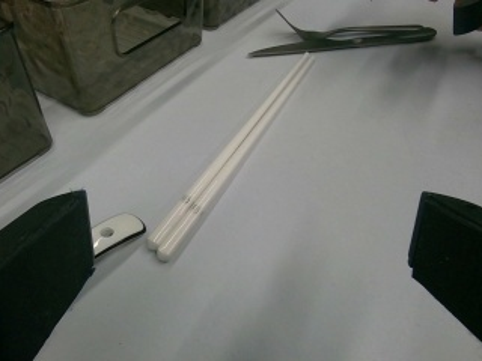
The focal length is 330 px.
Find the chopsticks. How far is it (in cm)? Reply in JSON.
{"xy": [234, 154], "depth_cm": 21.5}
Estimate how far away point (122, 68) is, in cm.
23.4
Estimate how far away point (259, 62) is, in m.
0.298
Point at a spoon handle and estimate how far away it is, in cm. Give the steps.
Location: (116, 232)
Edges: (108, 218), (120, 243)
Size in the image = √((120 − 108)² + (243 − 218)²) = 28 px
True size ≈ 1.5 cm
Distance = focal length × true size ÷ size in the image = 330 × 1.5 ÷ 28 = 17.7 cm
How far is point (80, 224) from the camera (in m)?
0.079
